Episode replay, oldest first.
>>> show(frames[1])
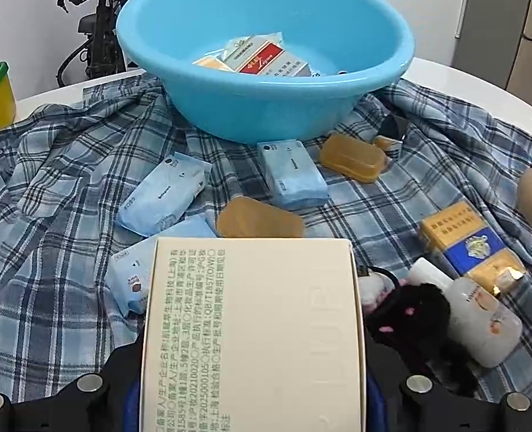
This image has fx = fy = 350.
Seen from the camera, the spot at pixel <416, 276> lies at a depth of 22 centimeters.
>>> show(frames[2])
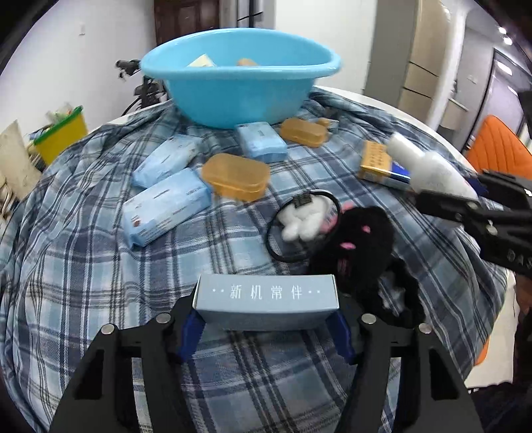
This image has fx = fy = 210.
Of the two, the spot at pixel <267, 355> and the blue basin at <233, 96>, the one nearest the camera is the spot at pixel <267, 355>.
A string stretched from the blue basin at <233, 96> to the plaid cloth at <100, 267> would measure 23 centimeters.
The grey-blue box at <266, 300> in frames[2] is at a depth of 8 centimeters.
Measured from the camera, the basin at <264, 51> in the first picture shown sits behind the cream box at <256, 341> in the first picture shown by 28 centimeters.
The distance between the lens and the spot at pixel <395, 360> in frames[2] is 10 centimeters.
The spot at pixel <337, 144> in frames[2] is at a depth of 25 centimeters.
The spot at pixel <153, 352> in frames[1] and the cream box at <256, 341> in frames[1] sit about 3 centimeters from each other.
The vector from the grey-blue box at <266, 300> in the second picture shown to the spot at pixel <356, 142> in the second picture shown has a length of 26 centimeters.
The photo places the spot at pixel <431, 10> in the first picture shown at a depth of 153 centimeters.
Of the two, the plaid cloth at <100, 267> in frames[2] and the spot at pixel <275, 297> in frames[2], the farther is the plaid cloth at <100, 267> in frames[2].
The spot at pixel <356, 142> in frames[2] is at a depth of 25 centimeters.
